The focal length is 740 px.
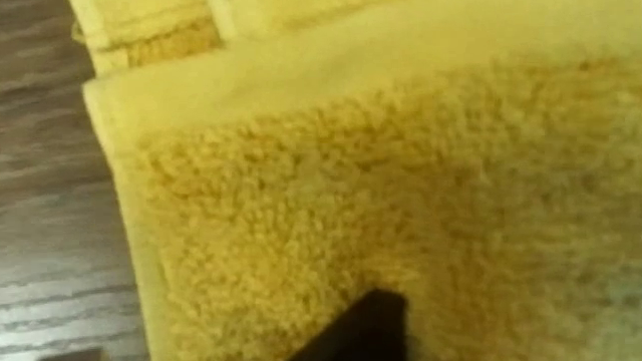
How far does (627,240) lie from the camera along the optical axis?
0.126m

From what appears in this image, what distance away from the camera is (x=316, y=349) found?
122mm

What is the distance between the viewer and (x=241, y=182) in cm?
14.1

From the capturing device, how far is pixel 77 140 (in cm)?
16.1

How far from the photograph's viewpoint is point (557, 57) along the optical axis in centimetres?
12.1

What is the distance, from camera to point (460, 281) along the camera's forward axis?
5.30 inches

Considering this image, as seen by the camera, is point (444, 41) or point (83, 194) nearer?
point (444, 41)

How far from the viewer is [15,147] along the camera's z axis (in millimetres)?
166

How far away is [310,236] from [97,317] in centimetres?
5.7

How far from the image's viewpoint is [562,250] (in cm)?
12.9

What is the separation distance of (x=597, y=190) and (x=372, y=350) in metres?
0.049

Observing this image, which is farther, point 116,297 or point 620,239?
point 116,297

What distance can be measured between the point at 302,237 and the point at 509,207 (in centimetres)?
3.9

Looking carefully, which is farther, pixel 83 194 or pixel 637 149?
pixel 83 194

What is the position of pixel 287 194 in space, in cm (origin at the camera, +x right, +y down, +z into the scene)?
(-0.6, 0.3, 14.0)

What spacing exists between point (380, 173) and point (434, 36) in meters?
0.027

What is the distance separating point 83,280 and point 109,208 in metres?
0.018

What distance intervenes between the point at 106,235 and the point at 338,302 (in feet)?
0.176

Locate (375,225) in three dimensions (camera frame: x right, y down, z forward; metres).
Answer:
(0.010, 0.008, 0.138)

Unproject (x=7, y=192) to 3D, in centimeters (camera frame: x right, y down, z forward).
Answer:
(-6.5, 0.3, 16.9)

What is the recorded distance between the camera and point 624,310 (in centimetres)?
12.9
